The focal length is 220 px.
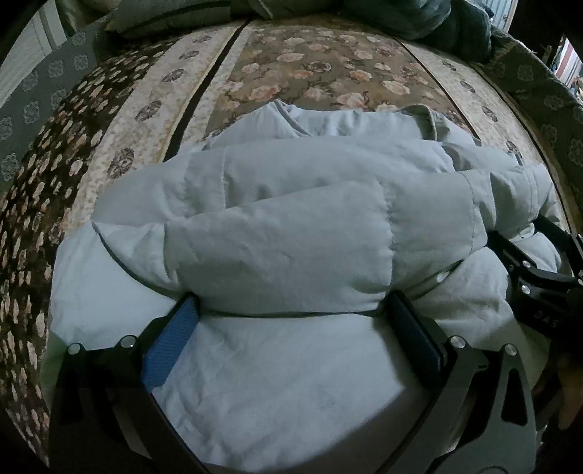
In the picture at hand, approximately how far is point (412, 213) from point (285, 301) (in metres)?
0.07

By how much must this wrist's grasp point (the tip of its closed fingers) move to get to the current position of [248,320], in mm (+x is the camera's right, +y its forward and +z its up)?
(-21, -26, -9)

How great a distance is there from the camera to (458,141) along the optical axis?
0.500 feet

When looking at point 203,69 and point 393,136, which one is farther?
point 203,69

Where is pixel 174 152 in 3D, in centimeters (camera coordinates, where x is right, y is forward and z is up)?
(-13.2, 21.9, 9.1)

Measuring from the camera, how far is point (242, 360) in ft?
0.29

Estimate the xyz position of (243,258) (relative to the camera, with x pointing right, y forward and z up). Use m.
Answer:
(-0.019, 0.092, -0.011)

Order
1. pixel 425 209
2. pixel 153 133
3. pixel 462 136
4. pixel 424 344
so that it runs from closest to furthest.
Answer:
pixel 424 344 < pixel 425 209 < pixel 462 136 < pixel 153 133

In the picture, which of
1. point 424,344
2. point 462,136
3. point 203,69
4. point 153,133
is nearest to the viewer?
point 424,344

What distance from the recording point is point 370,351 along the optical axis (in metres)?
0.09

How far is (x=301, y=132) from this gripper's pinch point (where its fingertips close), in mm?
120

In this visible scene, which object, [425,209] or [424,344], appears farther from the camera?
[425,209]

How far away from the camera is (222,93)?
26.0 cm

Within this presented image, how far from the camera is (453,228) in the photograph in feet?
0.30

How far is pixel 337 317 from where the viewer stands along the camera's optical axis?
101 millimetres

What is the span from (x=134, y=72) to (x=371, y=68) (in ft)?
1.70

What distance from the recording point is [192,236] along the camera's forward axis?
0.317ft

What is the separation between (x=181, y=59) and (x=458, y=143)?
0.50m

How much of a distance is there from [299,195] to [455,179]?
0.08m

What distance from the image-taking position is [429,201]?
9.0 centimetres

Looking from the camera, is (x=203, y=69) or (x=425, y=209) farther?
(x=203, y=69)

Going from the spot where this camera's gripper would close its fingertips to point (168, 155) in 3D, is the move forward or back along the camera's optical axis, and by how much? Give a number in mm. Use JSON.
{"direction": "forward", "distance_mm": 88}

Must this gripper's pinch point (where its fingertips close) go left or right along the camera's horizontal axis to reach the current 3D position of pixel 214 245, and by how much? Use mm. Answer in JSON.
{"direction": "left", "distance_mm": 33}

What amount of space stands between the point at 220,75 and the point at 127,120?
16.6 cm

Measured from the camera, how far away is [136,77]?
316 millimetres

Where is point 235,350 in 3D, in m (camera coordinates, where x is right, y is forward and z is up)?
(-0.026, 0.093, -0.055)

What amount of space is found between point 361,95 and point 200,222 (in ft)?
0.87
